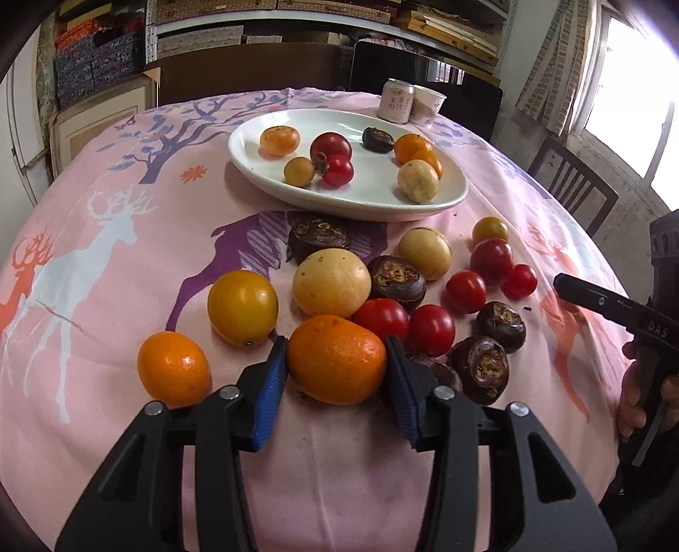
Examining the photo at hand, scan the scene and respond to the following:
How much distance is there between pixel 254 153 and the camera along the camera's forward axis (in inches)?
9.78

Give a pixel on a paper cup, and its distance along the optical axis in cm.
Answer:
(429, 105), 42.3 cm

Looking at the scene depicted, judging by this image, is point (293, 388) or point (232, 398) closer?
point (232, 398)

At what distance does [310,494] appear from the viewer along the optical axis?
0.089 meters

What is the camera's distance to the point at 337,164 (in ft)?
0.706

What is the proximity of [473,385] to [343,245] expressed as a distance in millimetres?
118

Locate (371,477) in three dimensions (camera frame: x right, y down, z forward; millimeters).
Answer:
(17, 94, 98)

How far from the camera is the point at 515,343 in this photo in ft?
0.457

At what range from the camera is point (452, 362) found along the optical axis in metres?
0.127

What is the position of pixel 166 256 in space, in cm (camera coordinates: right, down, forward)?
(-12.5, -1.7, 16.4)

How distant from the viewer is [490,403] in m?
0.115

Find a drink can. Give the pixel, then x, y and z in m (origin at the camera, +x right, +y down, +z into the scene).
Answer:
(395, 101), at (0.118, -0.350, 0.417)

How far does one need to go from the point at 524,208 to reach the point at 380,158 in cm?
22.9

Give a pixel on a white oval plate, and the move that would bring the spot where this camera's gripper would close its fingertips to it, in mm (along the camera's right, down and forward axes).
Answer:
[298, 193], offset (-26, -94, 41)

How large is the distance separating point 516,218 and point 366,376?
30.8cm

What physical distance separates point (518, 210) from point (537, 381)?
0.255 meters

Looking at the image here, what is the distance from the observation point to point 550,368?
0.142 metres

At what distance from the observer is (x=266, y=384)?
0.276 feet

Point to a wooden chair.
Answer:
(572, 186)

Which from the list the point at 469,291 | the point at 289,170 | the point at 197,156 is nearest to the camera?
the point at 469,291

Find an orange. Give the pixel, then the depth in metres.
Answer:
(337, 359), 0.097 metres

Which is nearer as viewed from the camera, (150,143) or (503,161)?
(150,143)
